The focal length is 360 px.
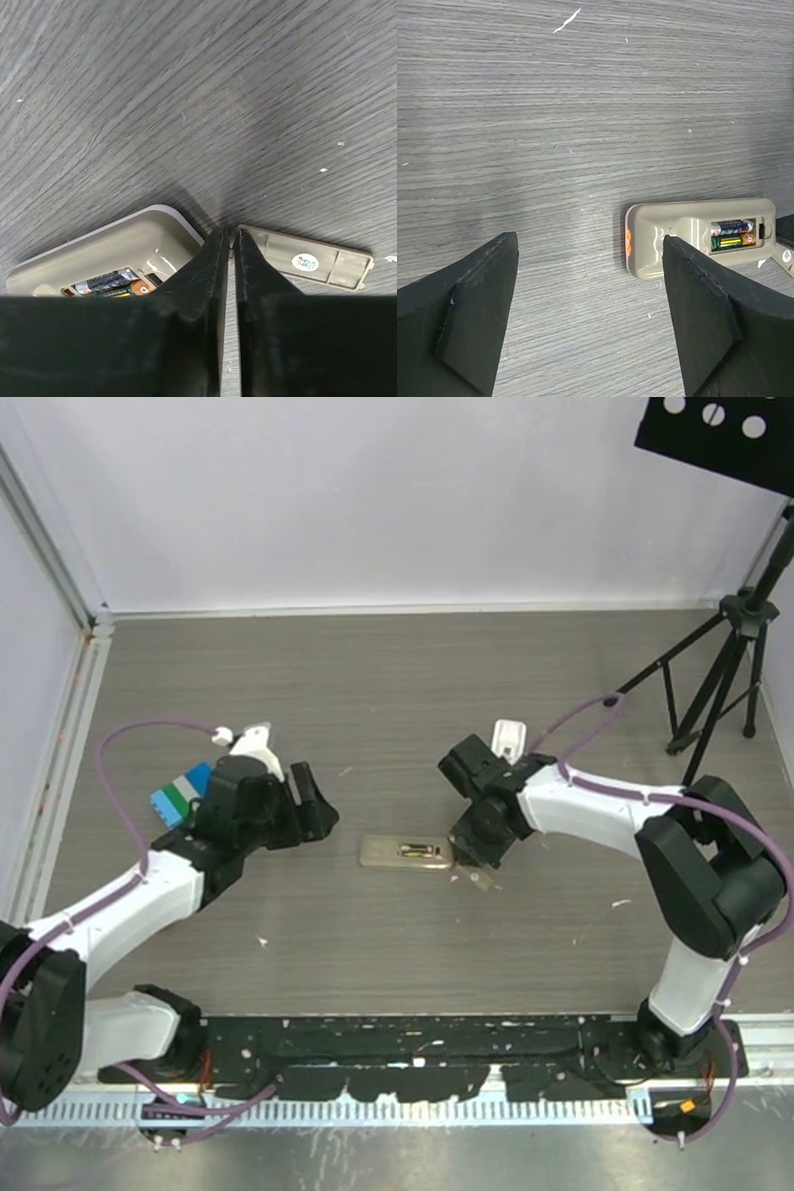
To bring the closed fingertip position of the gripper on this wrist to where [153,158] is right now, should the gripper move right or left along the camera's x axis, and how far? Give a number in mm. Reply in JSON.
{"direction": "left", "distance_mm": 31}

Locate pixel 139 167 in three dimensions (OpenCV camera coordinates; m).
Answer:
(-0.023, -0.012, 0.146)

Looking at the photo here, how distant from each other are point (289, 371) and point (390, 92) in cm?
9.4

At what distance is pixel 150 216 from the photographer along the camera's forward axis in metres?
0.147

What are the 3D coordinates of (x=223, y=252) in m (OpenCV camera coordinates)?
(0.009, 0.018, 0.118)

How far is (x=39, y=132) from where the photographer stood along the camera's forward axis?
15.1cm

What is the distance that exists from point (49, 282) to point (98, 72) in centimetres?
11.2

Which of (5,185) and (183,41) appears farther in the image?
(5,185)

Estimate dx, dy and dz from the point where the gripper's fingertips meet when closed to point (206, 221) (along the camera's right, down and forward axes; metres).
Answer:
(-0.010, -0.008, 0.004)

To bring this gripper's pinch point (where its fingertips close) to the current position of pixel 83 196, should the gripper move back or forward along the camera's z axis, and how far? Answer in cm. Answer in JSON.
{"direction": "forward", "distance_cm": 2.0}

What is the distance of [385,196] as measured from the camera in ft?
0.387

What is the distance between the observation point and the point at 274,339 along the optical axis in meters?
0.031

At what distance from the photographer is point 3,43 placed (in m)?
0.130

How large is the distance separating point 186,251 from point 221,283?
5.7 centimetres

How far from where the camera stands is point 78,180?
0.532ft

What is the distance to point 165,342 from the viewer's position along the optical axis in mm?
32

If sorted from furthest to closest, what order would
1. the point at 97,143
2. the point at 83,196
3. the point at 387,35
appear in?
the point at 83,196, the point at 97,143, the point at 387,35

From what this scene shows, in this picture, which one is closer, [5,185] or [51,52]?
[51,52]

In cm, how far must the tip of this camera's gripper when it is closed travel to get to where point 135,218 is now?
4.1

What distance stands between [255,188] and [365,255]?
0.053m

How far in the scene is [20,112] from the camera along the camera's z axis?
0.148 m

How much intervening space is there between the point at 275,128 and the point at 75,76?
0.071 meters

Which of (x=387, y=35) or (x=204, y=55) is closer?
(x=387, y=35)

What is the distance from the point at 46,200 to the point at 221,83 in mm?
110

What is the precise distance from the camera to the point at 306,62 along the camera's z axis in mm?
100

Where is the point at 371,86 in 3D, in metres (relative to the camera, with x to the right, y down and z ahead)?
(0.050, -0.032, 0.097)

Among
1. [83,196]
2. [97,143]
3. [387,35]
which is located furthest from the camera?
[83,196]
